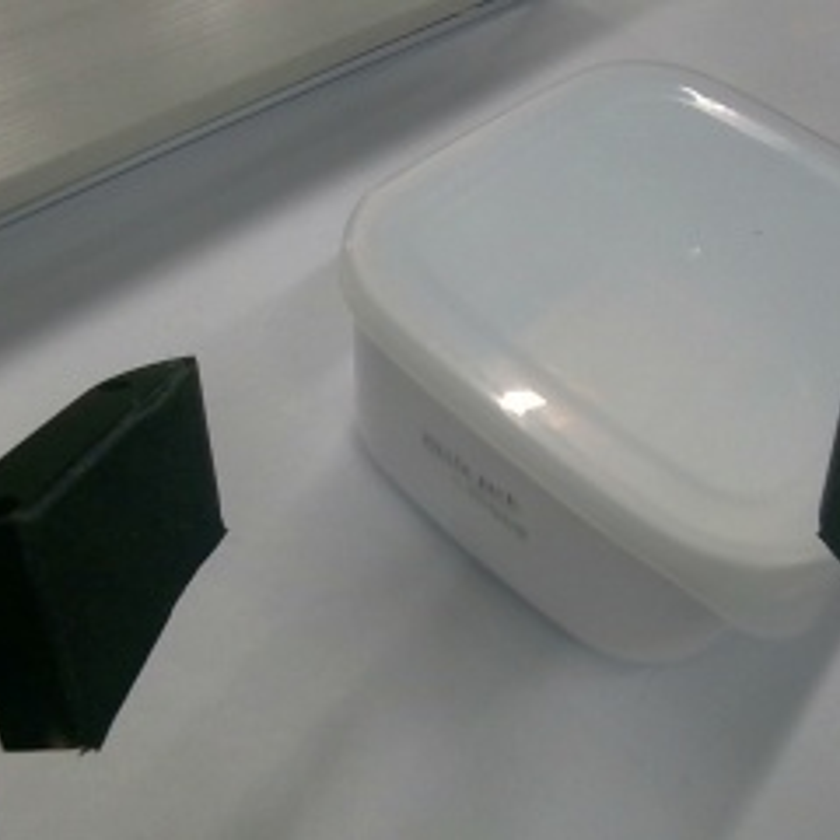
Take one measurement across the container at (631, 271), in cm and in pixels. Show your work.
Real size ≈ 12.9 cm
Opposite edges: (491, 567), (769, 114)
Size in pixels = √((769 - 491)² + (567 - 114)²) = 532 px
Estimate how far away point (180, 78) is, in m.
0.25
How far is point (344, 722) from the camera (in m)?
0.16
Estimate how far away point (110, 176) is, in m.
0.24
